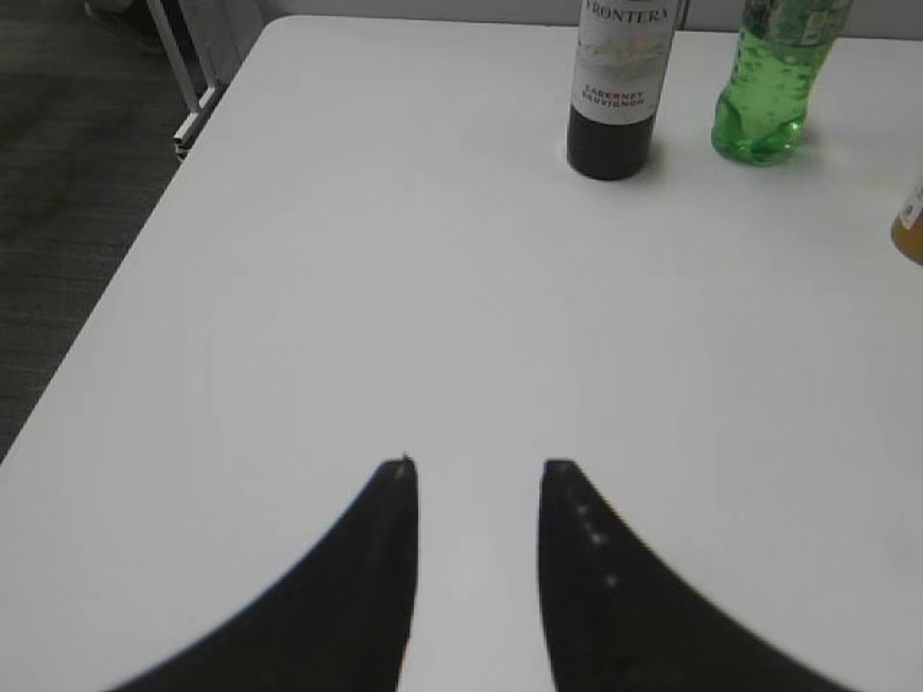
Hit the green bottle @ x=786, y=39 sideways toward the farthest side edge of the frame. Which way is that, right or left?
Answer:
left
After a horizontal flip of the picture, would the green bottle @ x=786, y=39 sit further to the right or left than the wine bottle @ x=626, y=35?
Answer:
left
